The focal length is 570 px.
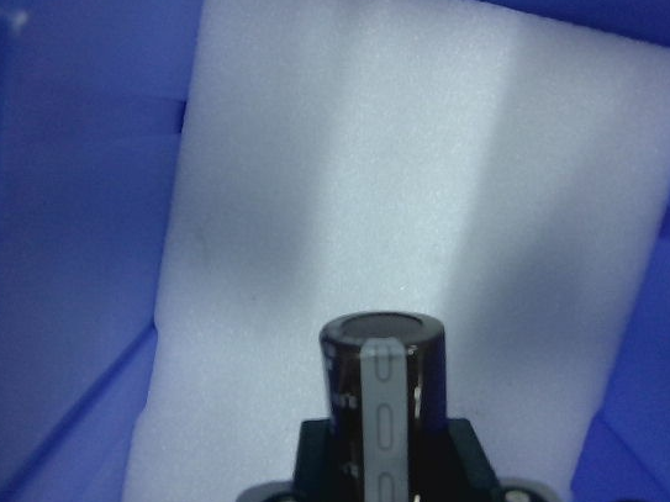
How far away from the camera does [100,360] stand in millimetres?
177

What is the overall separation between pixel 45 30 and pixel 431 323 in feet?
0.355

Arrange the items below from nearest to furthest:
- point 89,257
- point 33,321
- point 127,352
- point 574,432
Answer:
point 33,321, point 89,257, point 127,352, point 574,432

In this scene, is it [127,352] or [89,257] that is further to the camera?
[127,352]

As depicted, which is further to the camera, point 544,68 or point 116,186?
point 544,68

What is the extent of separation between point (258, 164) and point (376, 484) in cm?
12.9

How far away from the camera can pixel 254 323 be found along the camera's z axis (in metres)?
0.235

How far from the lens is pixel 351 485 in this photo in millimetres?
135

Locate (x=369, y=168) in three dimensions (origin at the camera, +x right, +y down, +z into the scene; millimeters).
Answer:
(13, -32, 221)

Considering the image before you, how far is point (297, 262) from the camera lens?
229 millimetres

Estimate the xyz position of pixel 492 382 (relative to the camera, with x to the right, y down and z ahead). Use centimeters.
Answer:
(6.7, 5.6, 24.2)

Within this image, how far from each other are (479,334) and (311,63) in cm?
12.8

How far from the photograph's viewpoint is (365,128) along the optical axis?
0.218 meters

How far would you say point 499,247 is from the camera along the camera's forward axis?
22.8cm

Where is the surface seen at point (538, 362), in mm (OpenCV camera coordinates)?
(86, 47, 240)

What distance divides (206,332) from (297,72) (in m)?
0.110

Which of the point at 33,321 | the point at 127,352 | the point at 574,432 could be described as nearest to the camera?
the point at 33,321

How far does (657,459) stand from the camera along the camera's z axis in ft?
0.661

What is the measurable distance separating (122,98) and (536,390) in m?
0.196

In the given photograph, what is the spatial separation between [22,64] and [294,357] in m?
0.163

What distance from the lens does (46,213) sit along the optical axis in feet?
0.397

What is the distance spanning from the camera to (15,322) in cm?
11.8

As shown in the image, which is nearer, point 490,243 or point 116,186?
point 116,186
